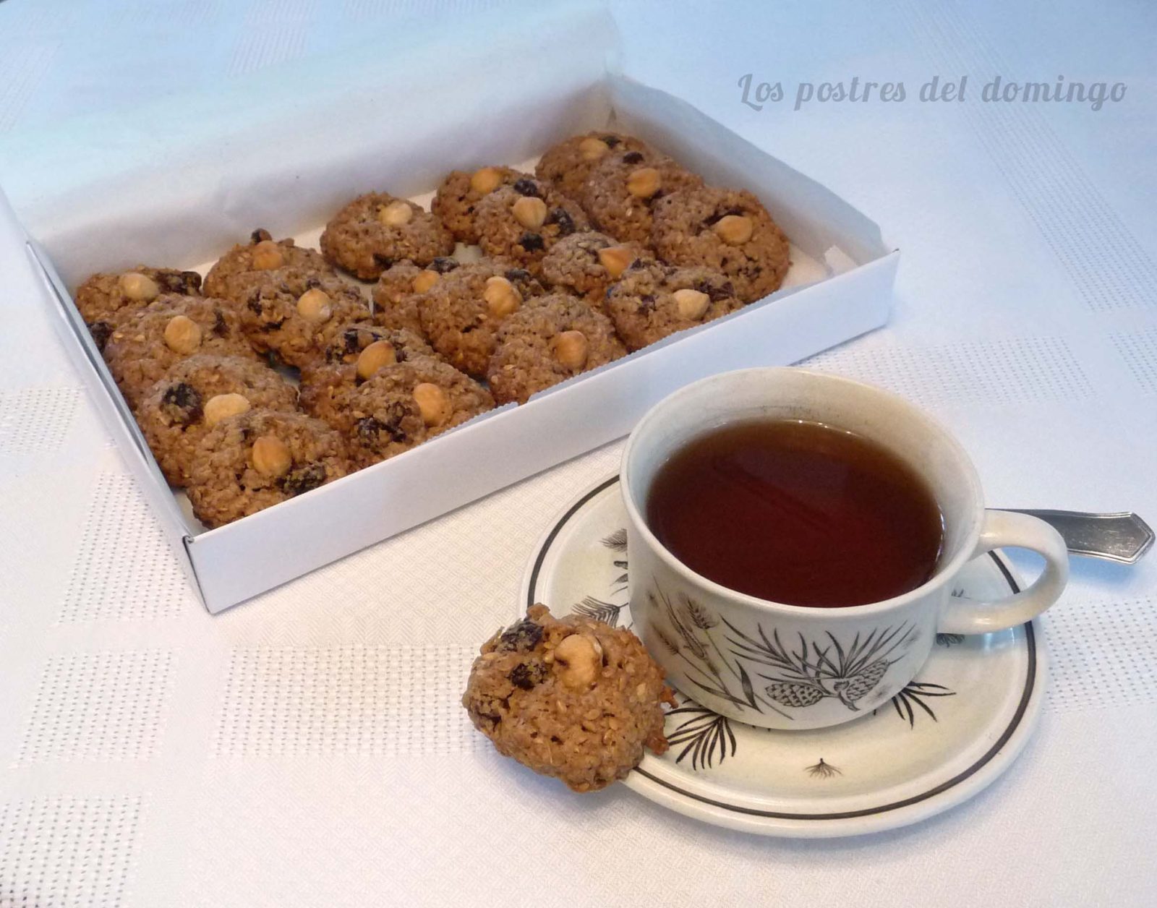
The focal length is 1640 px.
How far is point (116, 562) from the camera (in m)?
0.543
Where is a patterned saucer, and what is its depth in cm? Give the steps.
Location: (816, 763)
Opposite edges: (520, 606), (1010, 763)
Apparent size = sqrt((1010 - 520)^2 + (763 - 606)^2) = 515 px
True size: about 14.0 cm
Distance = focal length * true size / apparent size = 1640 * 14.0 / 515 = 44.6 cm
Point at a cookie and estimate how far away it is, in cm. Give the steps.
Location: (568, 697)
Opposite edges: (474, 665), (665, 739)
Apparent size = sqrt((665 - 474)^2 + (739 - 665)^2) = 205 px
True size: about 5.5 cm
Distance = focal length * true size / apparent size = 1640 * 5.5 / 205 = 44.0 cm
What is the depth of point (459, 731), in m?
0.482
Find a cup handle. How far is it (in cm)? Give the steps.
Location: (1021, 601)
Opposite edges: (972, 633), (1048, 525)
Apparent size = sqrt((1048 - 972)^2 + (633 - 525)^2) = 132 px
True size: about 3.6 cm
Distance = focal length * true size / apparent size = 1640 * 3.6 / 132 = 44.7 cm
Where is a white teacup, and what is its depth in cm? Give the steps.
Location: (809, 639)
Opposite edges: (632, 570), (1066, 559)
Apparent size = sqrt((1066 - 632)^2 + (570 - 559)^2) = 434 px
True size: about 11.7 cm
Distance = focal length * true size / apparent size = 1640 * 11.7 / 434 = 44.2 cm
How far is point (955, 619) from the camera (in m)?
0.451
